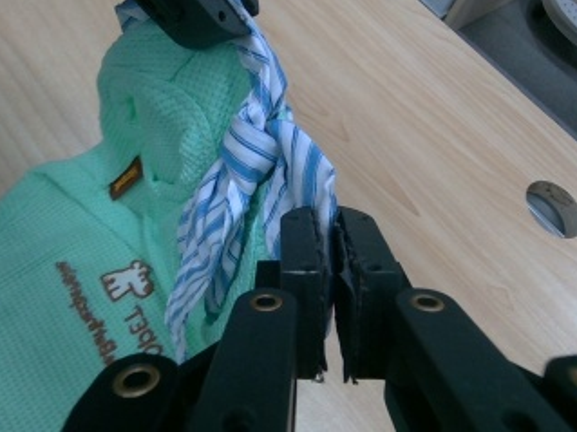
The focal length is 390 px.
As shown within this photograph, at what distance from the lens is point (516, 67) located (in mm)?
1325

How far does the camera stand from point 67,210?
21.0 cm

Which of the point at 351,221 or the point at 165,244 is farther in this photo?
the point at 165,244

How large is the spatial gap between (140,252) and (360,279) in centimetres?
16.4

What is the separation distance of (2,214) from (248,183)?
0.17 meters

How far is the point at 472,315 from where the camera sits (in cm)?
23.8

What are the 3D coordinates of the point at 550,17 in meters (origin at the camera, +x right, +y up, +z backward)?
(0.989, 0.751, -1.462)

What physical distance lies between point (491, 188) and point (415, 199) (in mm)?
67

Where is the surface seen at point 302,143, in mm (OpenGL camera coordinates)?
(4, 18, -95)

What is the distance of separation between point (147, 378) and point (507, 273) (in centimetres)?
26.0

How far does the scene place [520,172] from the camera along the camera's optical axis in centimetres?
30.3

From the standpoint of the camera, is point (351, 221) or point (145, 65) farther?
point (145, 65)

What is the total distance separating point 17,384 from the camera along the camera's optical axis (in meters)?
0.17

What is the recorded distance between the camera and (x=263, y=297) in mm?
67

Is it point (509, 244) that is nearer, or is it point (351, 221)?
point (351, 221)

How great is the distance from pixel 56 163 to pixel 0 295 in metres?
0.08

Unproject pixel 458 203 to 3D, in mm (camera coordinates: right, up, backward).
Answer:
(120, 9, -276)

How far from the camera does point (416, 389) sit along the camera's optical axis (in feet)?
0.20

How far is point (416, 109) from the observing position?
1.016 feet

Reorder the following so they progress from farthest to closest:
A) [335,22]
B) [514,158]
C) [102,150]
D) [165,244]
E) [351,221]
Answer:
[335,22]
[514,158]
[102,150]
[165,244]
[351,221]

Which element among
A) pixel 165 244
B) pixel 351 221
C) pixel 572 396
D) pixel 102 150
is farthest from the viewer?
pixel 102 150

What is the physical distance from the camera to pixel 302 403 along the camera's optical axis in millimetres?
196

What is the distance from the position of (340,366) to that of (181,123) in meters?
0.15
